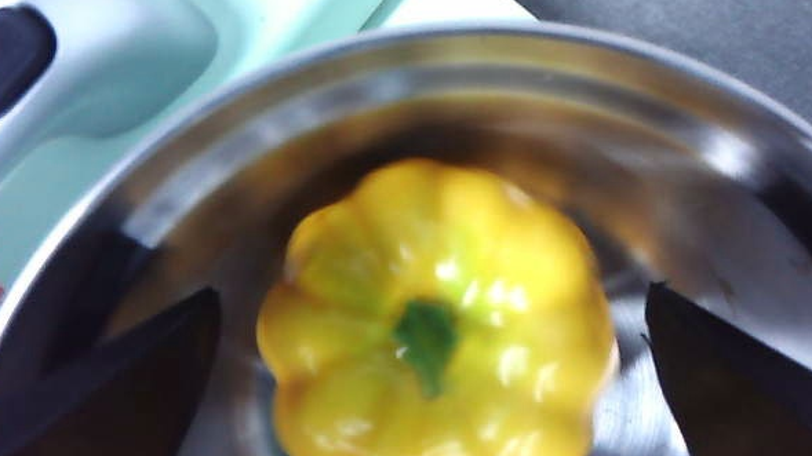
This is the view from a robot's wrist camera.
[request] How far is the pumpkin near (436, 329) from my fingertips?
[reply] 6 millimeters.
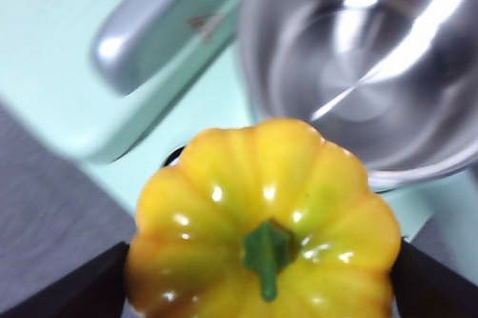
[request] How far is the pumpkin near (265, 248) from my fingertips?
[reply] 34 millimeters.
